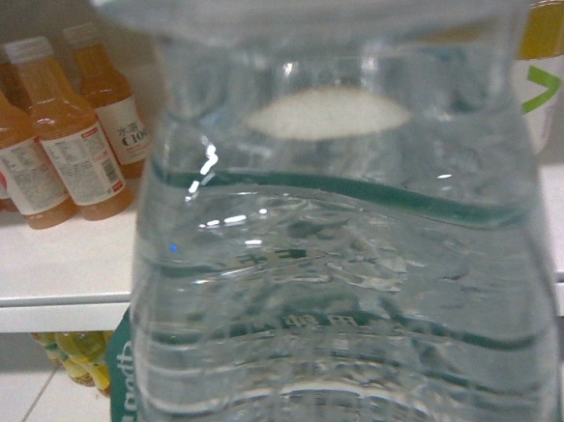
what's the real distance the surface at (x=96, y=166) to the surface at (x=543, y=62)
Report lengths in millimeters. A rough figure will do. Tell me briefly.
Around 437 millimeters.
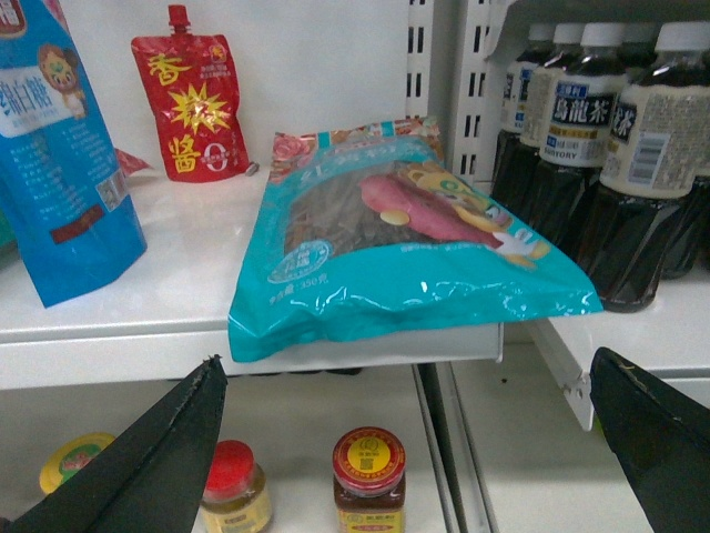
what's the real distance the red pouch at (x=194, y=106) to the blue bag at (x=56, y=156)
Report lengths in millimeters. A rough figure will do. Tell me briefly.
Around 229 millimeters.
